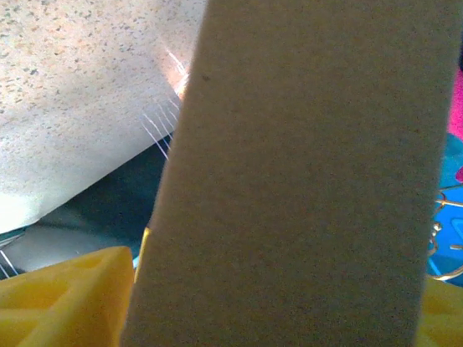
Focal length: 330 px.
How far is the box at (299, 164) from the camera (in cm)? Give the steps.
True span ≈ 4.3 cm
Endpoints: (173, 140), (436, 190)
Apparent span = √((436 − 173)² + (190 − 140)²) = 268 px
Distance = focal length × true span ÷ apparent span = 330 × 4.3 ÷ 268 = 5.3 cm
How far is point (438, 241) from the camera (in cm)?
64.1
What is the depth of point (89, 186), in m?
0.727
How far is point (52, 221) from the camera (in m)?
0.755
